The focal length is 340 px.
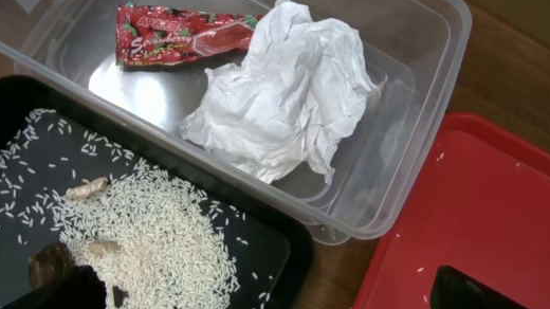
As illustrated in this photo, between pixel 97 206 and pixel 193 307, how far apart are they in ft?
0.36

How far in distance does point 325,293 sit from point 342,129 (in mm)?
140

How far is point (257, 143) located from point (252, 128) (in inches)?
0.50

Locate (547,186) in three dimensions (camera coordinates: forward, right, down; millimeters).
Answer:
(337, 266, 32)

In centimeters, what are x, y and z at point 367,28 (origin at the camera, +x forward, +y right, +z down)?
(31.0, 8.2, -11.3)

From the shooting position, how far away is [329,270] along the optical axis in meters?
0.29

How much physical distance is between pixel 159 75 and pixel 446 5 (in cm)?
23.5

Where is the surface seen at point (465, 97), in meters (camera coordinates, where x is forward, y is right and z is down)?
(0.352, 0.193, -0.057)

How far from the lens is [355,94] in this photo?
304 mm

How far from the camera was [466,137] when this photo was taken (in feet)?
1.10

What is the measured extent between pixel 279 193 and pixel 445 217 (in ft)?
0.64

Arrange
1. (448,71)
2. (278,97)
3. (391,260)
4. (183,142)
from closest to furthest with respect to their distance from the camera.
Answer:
1. (183,142)
2. (448,71)
3. (278,97)
4. (391,260)

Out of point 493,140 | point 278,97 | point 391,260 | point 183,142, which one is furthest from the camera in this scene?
point 493,140

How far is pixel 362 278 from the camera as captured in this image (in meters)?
0.29

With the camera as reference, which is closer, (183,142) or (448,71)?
(183,142)

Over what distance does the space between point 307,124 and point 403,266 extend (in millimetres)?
150

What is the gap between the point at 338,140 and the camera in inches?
11.57

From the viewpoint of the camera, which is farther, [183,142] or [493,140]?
[493,140]

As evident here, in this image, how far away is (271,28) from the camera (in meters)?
0.30

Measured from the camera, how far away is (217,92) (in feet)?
0.90

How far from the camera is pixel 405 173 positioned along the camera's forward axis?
8.36 inches

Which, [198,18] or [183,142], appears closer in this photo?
[183,142]

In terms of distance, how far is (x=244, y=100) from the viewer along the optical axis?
0.27 metres
